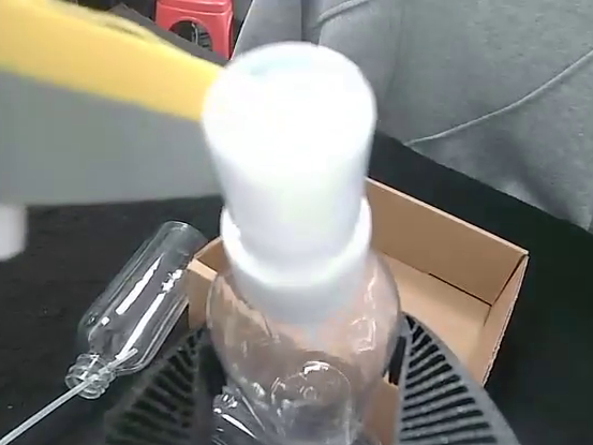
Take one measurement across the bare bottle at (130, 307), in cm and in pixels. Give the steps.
Real span ≈ 4.1 cm
Endpoints: (106, 288), (167, 335)
Apparent span = sqrt((167 - 106)^2 + (335 - 288)^2) = 77 px
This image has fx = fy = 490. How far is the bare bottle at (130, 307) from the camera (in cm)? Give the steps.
Depth = focal length * real span / apparent span = 490 * 4.1 / 77 = 26.1 cm
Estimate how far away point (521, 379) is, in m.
0.302
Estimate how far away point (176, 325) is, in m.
0.282
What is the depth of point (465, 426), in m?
0.089
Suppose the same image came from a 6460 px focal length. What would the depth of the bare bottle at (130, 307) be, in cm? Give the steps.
Depth = focal length * real span / apparent span = 6460 * 4.1 / 77 = 344.0 cm
